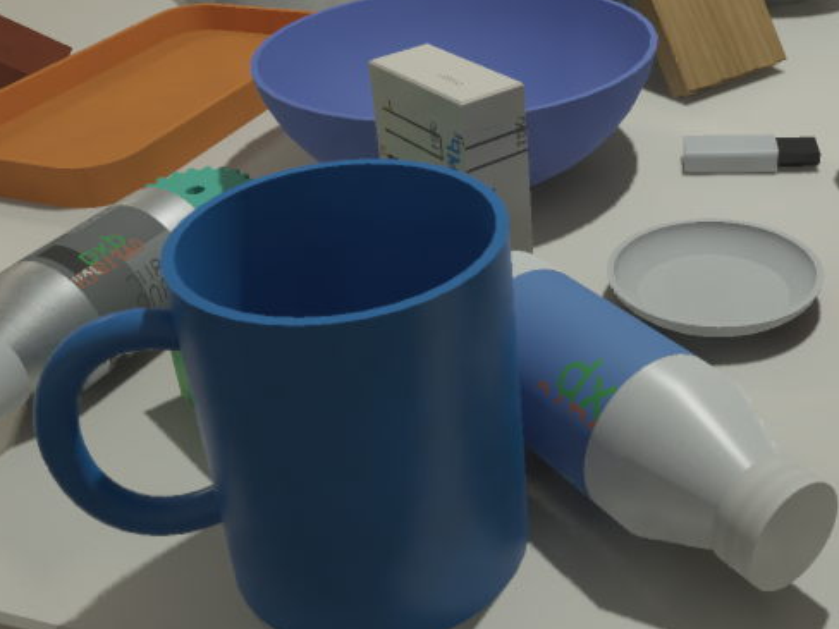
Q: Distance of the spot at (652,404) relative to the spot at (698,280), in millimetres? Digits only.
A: 139
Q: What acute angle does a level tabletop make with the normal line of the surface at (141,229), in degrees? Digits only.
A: 60
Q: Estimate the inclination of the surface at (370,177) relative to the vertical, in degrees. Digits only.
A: 0
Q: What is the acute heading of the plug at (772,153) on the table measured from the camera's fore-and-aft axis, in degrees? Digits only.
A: 77
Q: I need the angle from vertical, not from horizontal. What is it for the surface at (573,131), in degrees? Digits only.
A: 24
